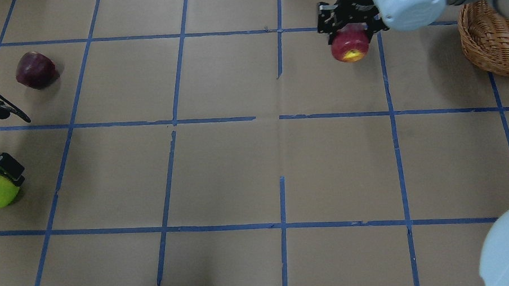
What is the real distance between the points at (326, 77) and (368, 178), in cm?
25.5
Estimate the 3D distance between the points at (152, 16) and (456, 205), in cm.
84.8
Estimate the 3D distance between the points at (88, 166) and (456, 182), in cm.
78.2
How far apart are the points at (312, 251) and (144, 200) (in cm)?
36.3
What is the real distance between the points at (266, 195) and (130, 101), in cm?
39.4
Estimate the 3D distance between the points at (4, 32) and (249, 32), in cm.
65.0
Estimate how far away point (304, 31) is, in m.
0.982
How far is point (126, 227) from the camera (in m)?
0.801
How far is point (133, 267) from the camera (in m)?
0.769
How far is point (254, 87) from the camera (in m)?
0.917
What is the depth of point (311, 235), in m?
0.774
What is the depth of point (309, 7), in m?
1.004
